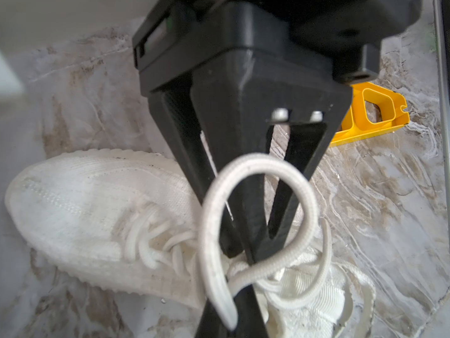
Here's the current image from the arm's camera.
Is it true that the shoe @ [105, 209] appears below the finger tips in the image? Nope.
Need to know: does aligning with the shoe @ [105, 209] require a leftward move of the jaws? Yep.
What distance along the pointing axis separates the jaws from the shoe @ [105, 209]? 46 millimeters.
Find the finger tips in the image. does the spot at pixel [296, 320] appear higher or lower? Lower.
